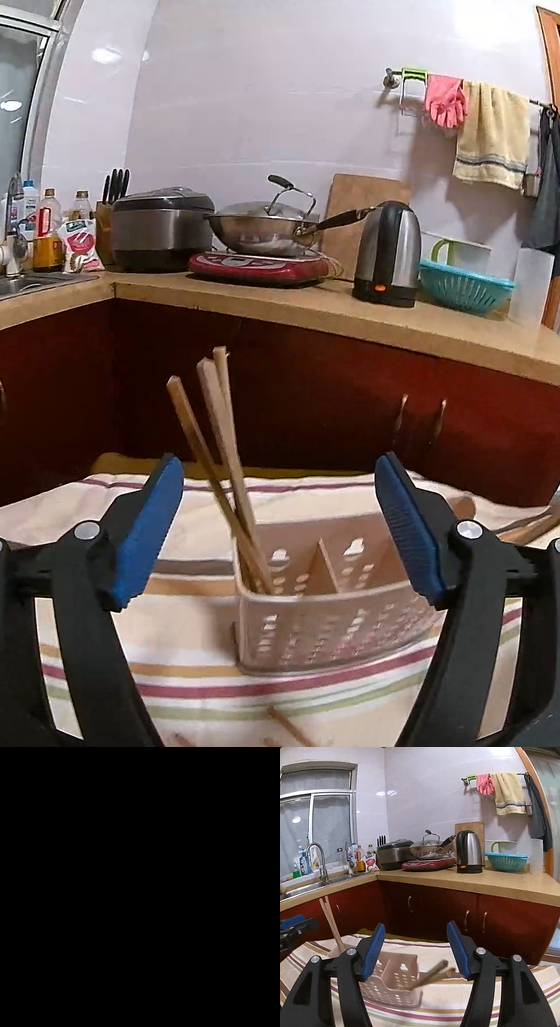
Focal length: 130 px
**Which is closer to where the photo was taken from, the upright chopsticks seen at 330,921 or the spot at pixel 433,821?
A: the spot at pixel 433,821
B: the upright chopsticks seen at 330,921**
B: the upright chopsticks seen at 330,921

**Out of the spot at pixel 416,854 and the spot at pixel 336,920, which one is the farther away?
A: the spot at pixel 416,854
B: the spot at pixel 336,920**
A: the spot at pixel 416,854

**How far away does the spot at pixel 401,879 sit from the point where this was shot?
A: 76 centimetres
B: 44 centimetres
C: 134 centimetres
D: 234 centimetres**
A: 76 centimetres

**which one is more distant the spot at pixel 494,911 or the spot at pixel 324,849
A: the spot at pixel 494,911
B: the spot at pixel 324,849**
B: the spot at pixel 324,849

**Can you tell how far the spot at pixel 423,801 is from the camera?
A: 117 centimetres
B: 76 centimetres**
A: 117 centimetres

**Can you measure the spot at pixel 416,854 to the upright chopsticks seen at 330,921?
A: 76 centimetres
B: 130 centimetres**
A: 76 centimetres

